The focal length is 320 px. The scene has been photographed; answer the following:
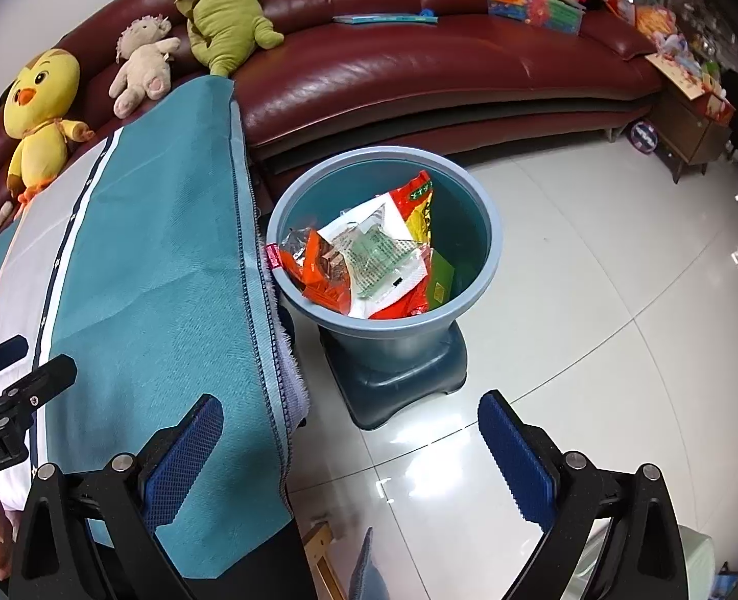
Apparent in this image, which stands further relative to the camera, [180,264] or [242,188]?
[242,188]

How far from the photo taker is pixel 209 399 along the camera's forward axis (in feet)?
0.312

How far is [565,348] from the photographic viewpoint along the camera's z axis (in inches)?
25.36

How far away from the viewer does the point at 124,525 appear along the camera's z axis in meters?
0.036

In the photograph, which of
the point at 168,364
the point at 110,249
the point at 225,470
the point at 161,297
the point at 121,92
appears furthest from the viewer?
the point at 121,92

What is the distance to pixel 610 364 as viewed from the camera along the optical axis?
2.001 ft

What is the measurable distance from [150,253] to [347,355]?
0.348 m

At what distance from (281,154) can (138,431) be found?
0.605m

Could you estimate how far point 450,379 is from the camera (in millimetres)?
544

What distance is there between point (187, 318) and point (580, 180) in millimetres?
1225

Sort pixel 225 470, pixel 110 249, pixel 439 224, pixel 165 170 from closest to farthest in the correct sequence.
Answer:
pixel 225 470, pixel 110 249, pixel 165 170, pixel 439 224

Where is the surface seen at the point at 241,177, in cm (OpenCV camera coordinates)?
(-13.6, -13.5, 30.3)

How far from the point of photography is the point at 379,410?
1.733 ft

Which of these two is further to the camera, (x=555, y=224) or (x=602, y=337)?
(x=555, y=224)

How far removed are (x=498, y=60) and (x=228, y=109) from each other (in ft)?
2.136

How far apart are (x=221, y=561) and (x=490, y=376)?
24.22 inches

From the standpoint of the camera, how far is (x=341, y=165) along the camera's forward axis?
351mm

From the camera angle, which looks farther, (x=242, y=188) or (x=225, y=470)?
(x=242, y=188)

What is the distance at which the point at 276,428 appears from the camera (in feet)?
0.588

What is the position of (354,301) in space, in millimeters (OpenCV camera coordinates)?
(-15, 2, 310)

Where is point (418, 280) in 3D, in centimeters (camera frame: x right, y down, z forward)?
(4.4, -1.7, 27.8)

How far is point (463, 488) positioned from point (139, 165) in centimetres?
79.6

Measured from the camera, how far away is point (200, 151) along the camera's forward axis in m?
0.283
